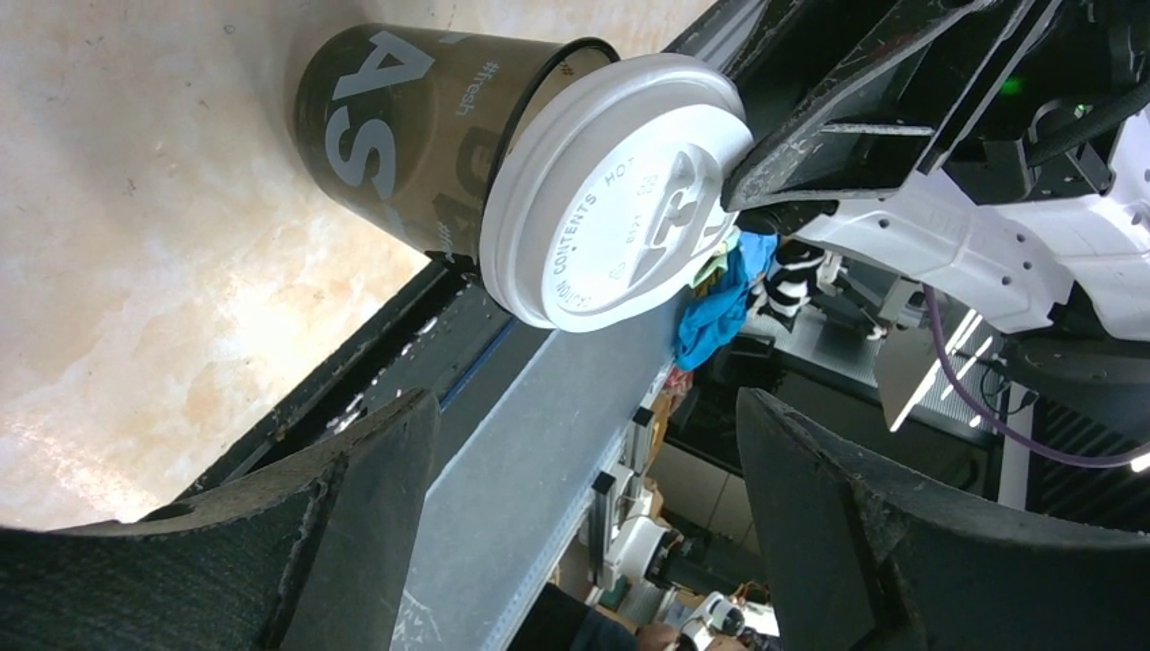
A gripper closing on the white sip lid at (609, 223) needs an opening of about 8.4 cm.
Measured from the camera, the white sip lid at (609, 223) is 15.2 cm away.
